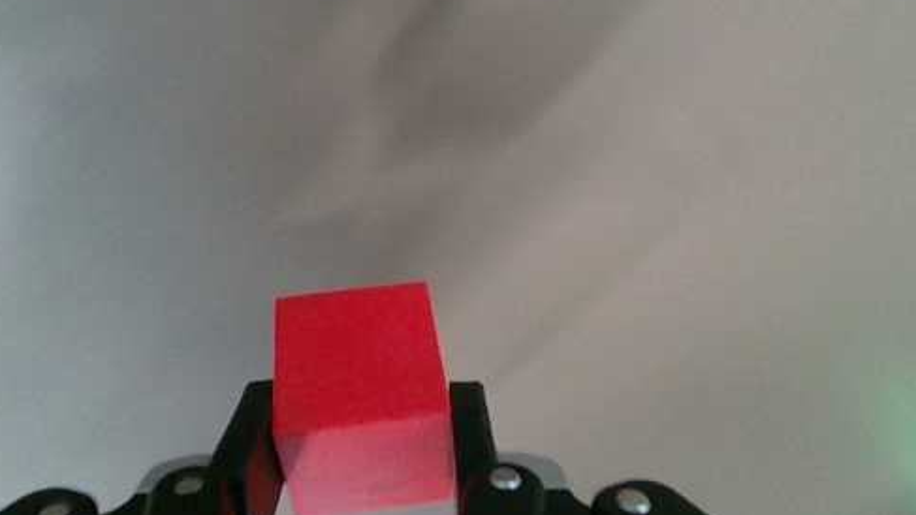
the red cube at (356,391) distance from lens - 15 cm.
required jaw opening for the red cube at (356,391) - 3 cm.
